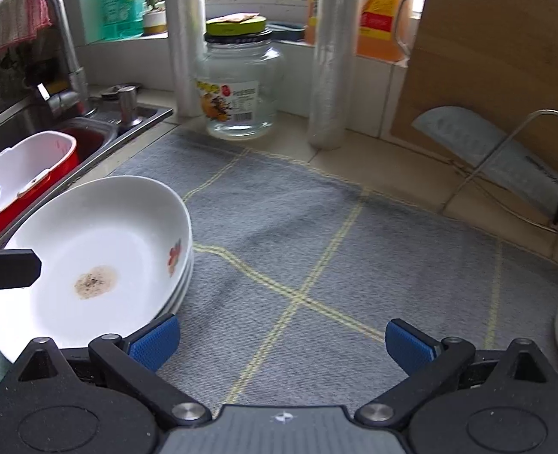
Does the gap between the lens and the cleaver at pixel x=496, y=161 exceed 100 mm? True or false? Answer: True
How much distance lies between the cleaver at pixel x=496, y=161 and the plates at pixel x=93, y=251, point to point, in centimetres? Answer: 37.9 cm
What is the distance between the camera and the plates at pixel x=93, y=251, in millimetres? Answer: It's roughly 240 mm from the lens.
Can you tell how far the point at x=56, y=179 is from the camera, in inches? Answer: Approximately 13.5 in.
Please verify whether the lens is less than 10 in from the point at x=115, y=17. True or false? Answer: False
